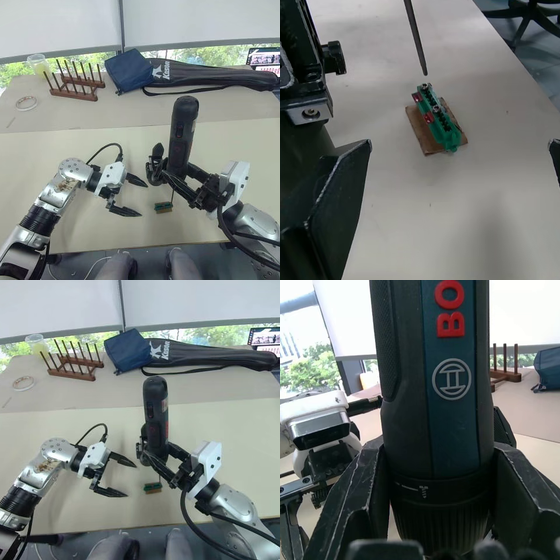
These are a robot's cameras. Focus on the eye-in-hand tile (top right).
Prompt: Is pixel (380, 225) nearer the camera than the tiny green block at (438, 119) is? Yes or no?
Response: yes

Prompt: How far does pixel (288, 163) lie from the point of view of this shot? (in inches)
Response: 4 in

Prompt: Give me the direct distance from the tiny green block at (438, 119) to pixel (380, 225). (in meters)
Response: 0.07 m

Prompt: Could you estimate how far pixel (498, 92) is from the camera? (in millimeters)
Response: 189 mm

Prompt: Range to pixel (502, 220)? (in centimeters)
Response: 13 cm

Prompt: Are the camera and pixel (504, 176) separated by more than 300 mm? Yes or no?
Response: no

